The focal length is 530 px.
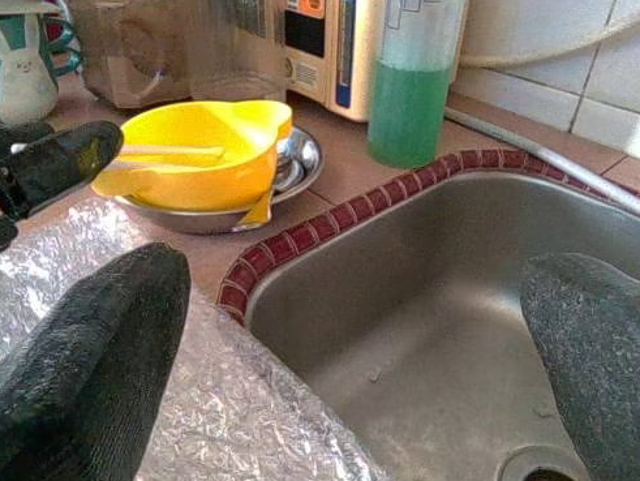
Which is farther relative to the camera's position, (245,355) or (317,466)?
(245,355)

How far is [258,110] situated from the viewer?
1.255ft

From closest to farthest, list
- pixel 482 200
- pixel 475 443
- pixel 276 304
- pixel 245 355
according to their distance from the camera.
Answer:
pixel 245 355 < pixel 276 304 < pixel 475 443 < pixel 482 200

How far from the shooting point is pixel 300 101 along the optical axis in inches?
20.52

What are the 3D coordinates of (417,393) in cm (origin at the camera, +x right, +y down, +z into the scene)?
(8.3, 12.9, 44.7)

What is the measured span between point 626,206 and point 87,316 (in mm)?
434

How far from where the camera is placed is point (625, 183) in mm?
432

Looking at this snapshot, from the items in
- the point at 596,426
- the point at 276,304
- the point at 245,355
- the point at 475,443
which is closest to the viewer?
the point at 596,426

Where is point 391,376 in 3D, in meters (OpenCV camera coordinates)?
(0.062, 0.118, 0.457)

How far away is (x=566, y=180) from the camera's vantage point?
0.438m

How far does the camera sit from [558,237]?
0.451 metres

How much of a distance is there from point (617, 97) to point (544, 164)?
0.094 metres

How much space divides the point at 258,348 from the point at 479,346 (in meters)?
0.310

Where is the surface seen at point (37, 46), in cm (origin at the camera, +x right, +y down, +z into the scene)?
(-24.9, -17.1, 44.7)

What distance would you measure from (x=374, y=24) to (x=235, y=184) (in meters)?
0.184

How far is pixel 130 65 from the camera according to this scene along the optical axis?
46.6 cm

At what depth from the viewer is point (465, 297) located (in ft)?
1.665

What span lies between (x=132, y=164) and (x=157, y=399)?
24.6 centimetres

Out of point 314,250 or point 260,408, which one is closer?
point 260,408

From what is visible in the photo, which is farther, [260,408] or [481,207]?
[481,207]

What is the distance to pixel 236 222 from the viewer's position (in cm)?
34.0

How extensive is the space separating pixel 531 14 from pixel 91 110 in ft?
1.419

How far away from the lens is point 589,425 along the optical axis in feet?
0.256
